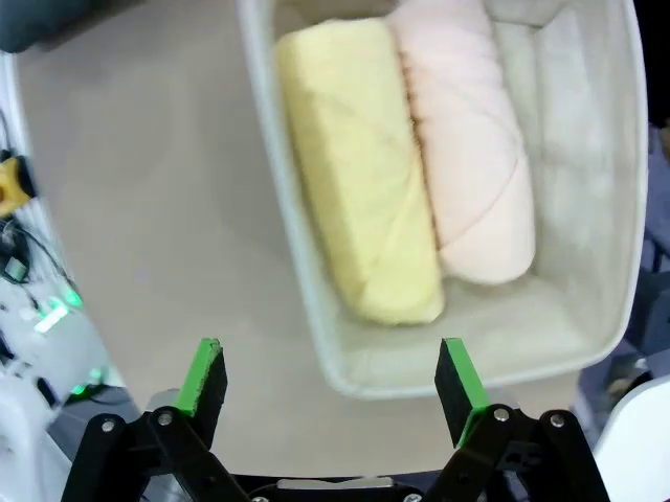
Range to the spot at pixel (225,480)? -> ~7.2 cm
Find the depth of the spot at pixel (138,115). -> ~29.6 cm
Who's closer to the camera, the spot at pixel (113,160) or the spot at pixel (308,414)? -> the spot at pixel (113,160)
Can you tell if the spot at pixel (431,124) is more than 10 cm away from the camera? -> yes
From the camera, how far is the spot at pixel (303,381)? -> ~40.6 cm
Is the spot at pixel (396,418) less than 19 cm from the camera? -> no
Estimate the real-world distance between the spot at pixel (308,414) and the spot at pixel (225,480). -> ~38.2 cm
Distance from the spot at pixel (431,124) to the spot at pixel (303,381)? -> ~30.0 cm
